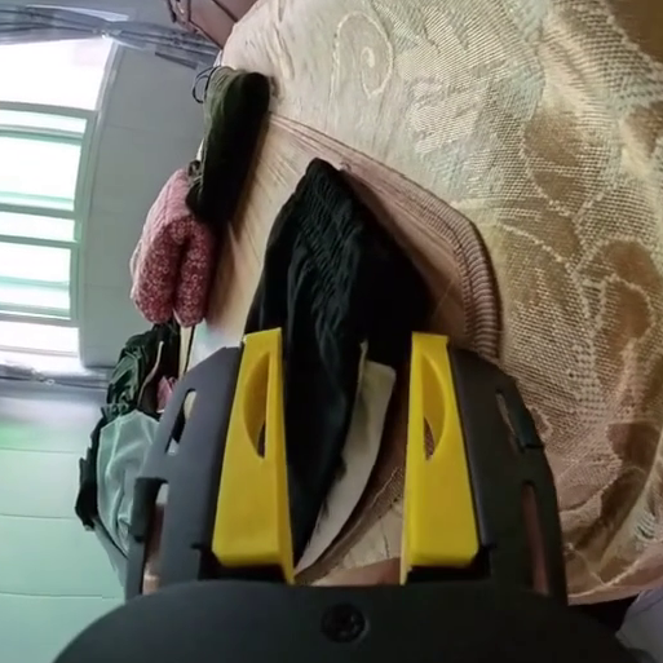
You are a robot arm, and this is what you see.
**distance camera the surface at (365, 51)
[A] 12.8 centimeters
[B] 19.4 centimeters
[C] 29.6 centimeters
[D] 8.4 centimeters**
C

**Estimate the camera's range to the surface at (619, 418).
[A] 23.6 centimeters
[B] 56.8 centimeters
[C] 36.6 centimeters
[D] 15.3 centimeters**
D

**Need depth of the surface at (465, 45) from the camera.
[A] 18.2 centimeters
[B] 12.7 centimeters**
A

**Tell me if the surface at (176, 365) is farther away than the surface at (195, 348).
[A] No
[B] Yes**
B

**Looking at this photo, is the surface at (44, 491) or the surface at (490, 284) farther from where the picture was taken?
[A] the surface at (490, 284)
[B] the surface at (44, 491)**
B

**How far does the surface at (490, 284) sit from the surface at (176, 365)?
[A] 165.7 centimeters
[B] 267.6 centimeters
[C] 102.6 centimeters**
A

